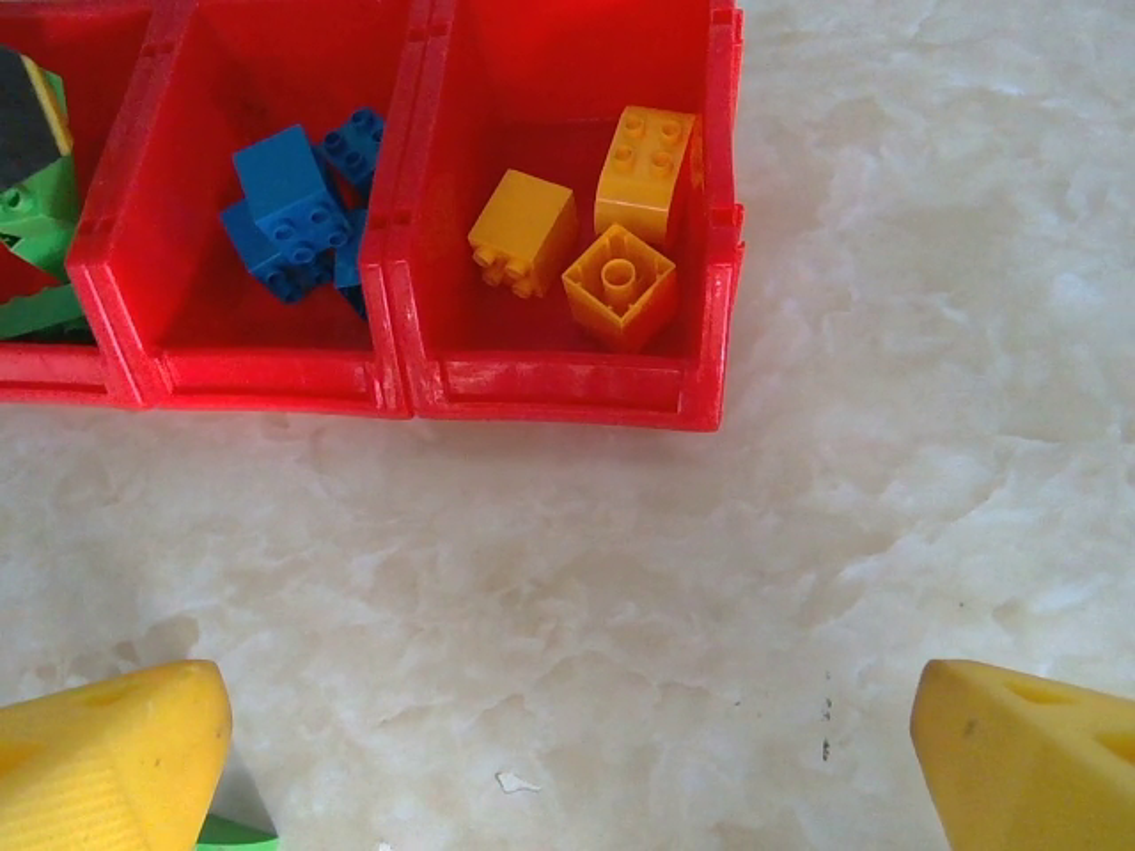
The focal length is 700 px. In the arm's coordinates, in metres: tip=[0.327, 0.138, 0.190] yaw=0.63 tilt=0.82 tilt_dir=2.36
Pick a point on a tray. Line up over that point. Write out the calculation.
Tray: at (548, 392)
Where the gripper would land: (650, 690)
Offset right in the picture ≈ -0.032 m
Offset up in the picture ≈ 0.107 m
Picture right, in the arm's axes = (cos(yaw), sin(yaw)) = (cos(0.63), sin(0.63)) = (0.808, 0.589)
Picture up, in the arm's axes = (-sin(yaw), cos(yaw)) = (-0.589, 0.808)
Move = offset right × picture right + offset up × picture up = -0.032 × (0.808, 0.589) + 0.107 × (-0.589, 0.808) = (-0.089, 0.068) m
Target = tip + move = (0.327, 0.138) + (-0.089, 0.068) = (0.238, 0.206) m
Length of the move = √((-0.089)² + 0.068²) = 0.112 m
Lined up before the move (within 0.02 m)? 0.112 ≥ 0.02, so no
